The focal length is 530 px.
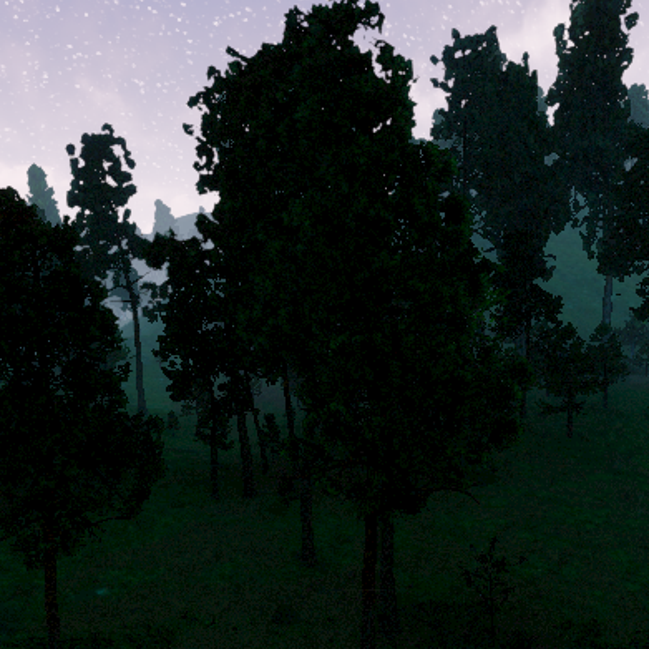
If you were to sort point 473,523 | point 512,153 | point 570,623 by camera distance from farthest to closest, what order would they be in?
point 512,153
point 473,523
point 570,623

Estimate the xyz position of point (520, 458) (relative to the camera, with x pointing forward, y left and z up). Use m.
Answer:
(60.39, -22.63, -15.70)

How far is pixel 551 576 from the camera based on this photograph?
36.6 metres

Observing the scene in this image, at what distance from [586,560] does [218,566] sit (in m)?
27.7

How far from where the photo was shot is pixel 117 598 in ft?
115

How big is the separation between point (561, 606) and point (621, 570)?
7.06 metres

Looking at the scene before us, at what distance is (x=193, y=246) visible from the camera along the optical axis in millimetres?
53021

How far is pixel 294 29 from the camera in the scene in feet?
92.2

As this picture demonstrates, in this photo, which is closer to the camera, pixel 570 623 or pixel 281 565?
pixel 570 623

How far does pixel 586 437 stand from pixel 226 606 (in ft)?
161

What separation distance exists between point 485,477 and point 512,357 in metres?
19.0

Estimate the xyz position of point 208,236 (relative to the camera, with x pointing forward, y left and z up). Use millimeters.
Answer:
(59704, 12861, 9503)

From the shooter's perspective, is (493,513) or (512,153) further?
(512,153)

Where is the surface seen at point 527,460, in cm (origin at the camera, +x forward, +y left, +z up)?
(5994, -2323, -1578)

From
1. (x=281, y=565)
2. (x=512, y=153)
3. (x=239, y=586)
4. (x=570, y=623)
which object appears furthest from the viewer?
(x=512, y=153)

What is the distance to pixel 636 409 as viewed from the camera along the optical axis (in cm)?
7068

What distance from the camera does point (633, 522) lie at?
44494 mm

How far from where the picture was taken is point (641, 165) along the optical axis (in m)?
71.0

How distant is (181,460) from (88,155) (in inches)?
1795

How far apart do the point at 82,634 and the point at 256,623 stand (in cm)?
1056

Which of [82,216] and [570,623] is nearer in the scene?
[570,623]

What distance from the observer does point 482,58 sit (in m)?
81.8

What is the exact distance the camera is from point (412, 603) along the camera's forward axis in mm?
34653
